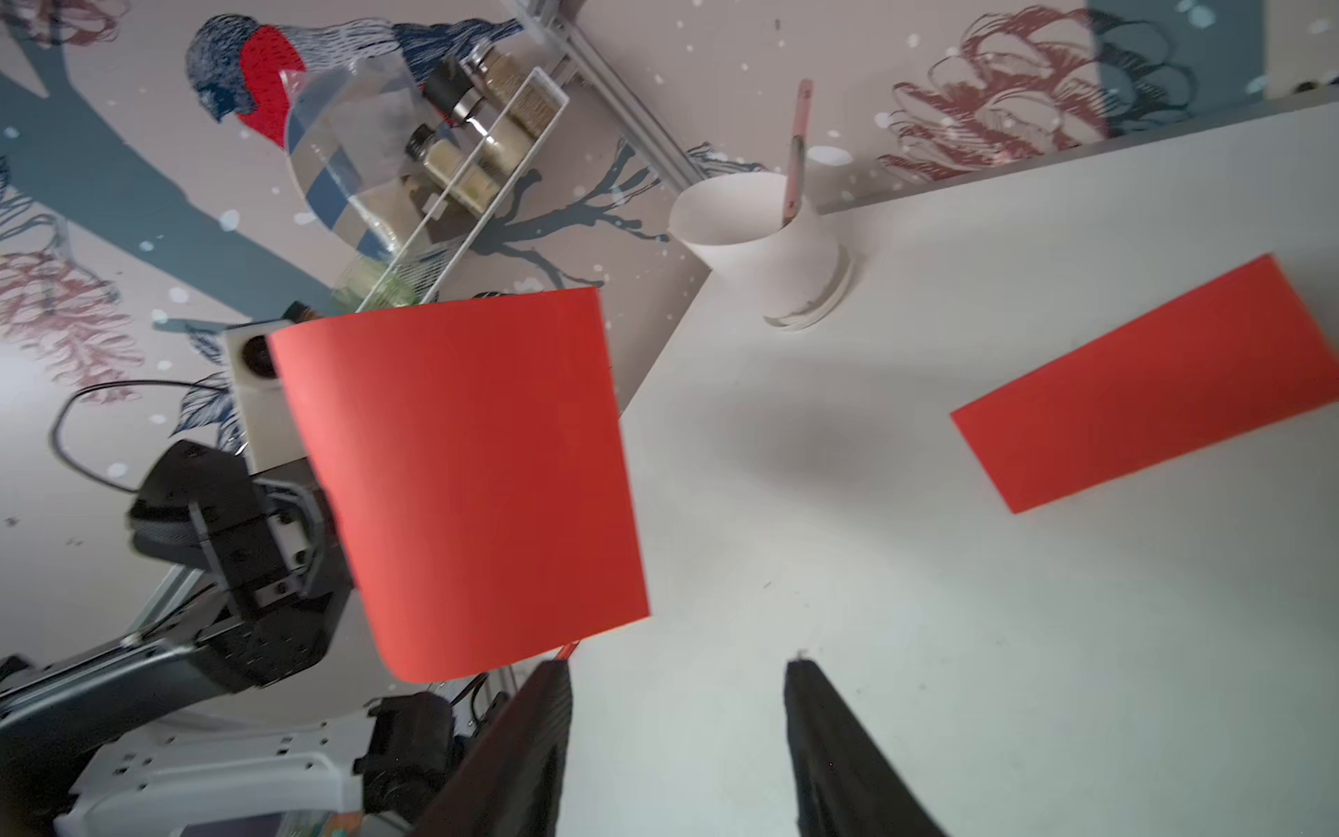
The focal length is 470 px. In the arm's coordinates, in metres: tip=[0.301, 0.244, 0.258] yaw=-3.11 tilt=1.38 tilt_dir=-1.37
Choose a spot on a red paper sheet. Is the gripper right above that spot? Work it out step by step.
Red paper sheet: at (1220, 364)
Spot straight below the gripper: below the picture
Offset right in the picture ≈ 0.177 m
Offset up in the picture ≈ 0.151 m
Picture right, in the arm's axes = (cos(yaw), sin(yaw)) = (cos(-3.11), sin(-3.11)) = (-1.000, -0.032)
Picture up, in the arm's axes = (-sin(yaw), cos(yaw)) = (0.032, -1.000)
Move = offset right × picture right + offset up × picture up = 0.177 × (-1.000, -0.032) + 0.151 × (0.032, -1.000) = (-0.172, -0.157) m
Goal = tip + move = (0.301, 0.244) + (-0.172, -0.157) = (0.129, 0.087) m
Distance to move = √((-0.172)² + (-0.157)²) = 0.233 m
Lined up (within 0.02 m)? 0.233 ≥ 0.02, so no
